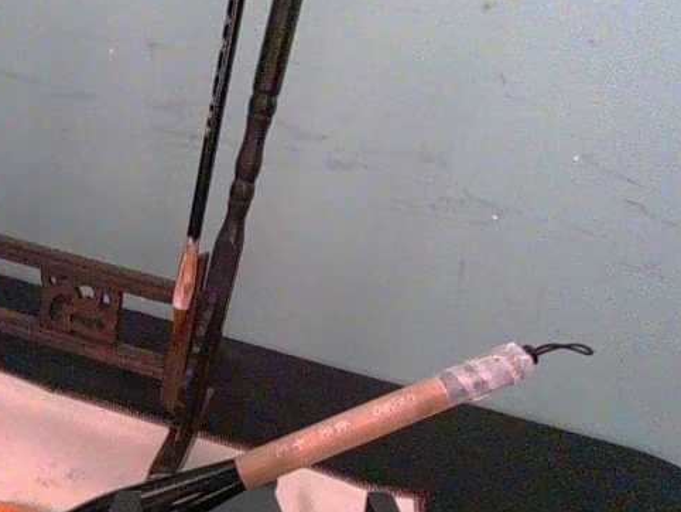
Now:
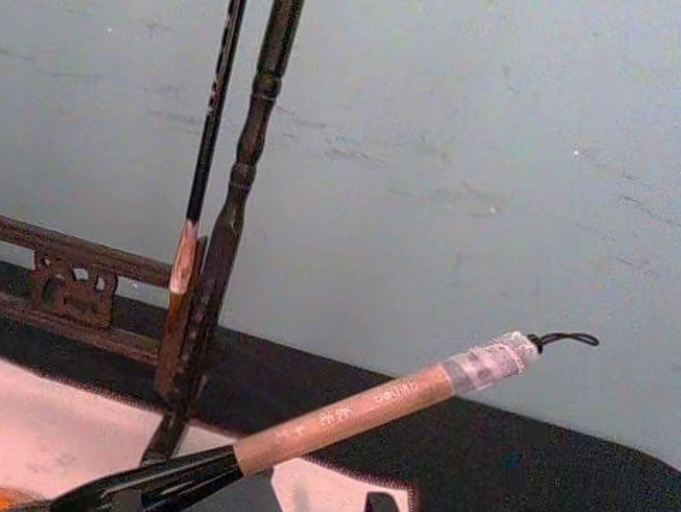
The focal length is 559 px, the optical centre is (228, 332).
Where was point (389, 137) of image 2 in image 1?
[388, 148]
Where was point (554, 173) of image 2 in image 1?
[554, 178]
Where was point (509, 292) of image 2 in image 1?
[513, 297]
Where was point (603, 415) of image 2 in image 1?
[613, 418]
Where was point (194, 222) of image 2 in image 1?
[195, 239]
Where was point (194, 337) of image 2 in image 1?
[198, 351]
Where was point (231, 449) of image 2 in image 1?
[234, 462]
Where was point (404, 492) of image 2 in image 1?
[411, 500]
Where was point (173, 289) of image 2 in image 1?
[176, 304]
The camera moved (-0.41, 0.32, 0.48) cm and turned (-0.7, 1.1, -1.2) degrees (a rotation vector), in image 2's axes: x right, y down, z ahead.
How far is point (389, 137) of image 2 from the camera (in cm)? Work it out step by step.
Match in image 1: (388, 148)
Lens distortion: small
Corrected for the turn = (388, 148) rotated by (0.7, -1.1, 1.2) degrees = (381, 145)
Parallax in x = 381 − 389 = -8 px, too small to triangulate
Depth ≈ 40.7 cm
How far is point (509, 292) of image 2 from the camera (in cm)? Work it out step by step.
Match in image 1: (513, 297)
Lens distortion: small
Corrected for the turn = (513, 297) rotated by (0.7, -1.1, 1.2) degrees = (501, 296)
Parallax in x = 501 − 509 = -8 px, too small to triangulate
Depth ≈ 43.3 cm
